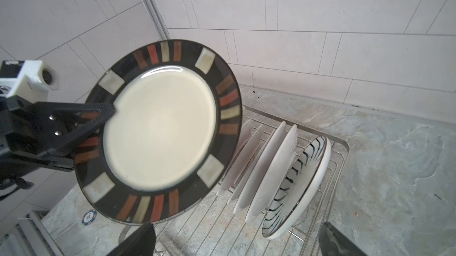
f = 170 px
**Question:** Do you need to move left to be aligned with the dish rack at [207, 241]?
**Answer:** yes

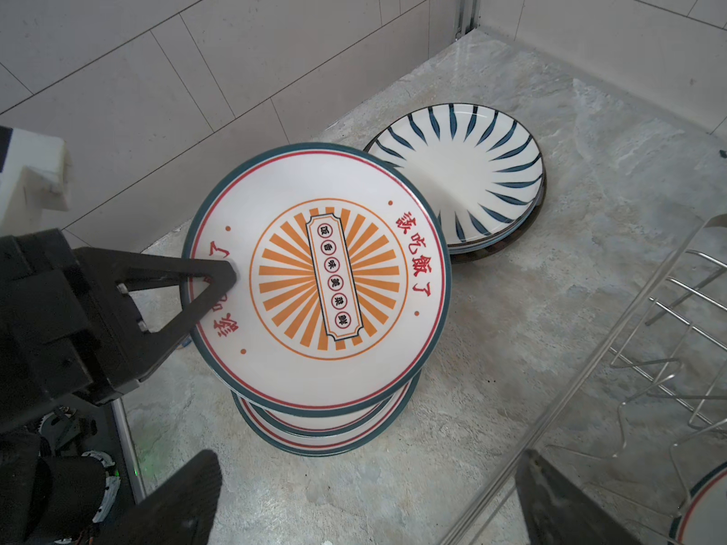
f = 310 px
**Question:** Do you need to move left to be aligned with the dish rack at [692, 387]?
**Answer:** no

